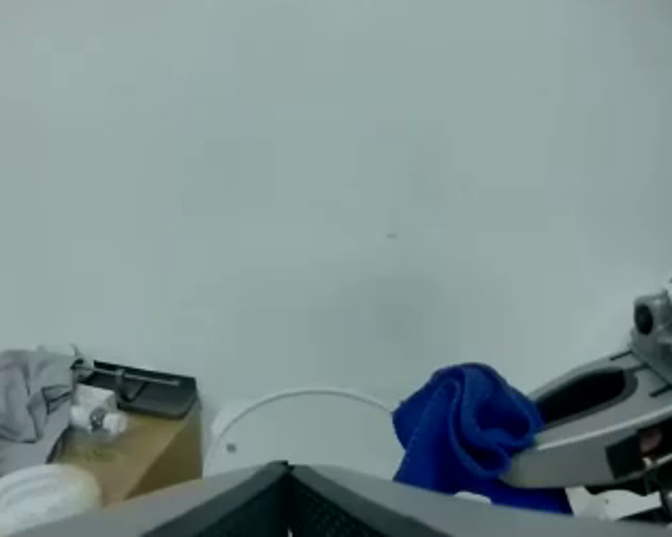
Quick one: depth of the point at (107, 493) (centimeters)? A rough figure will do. 33cm
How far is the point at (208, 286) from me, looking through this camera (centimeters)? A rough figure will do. 65cm
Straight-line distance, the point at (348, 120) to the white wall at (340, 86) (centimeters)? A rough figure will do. 8cm
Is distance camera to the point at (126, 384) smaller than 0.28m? no
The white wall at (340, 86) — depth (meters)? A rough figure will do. 0.64m
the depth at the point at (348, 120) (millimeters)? 644mm
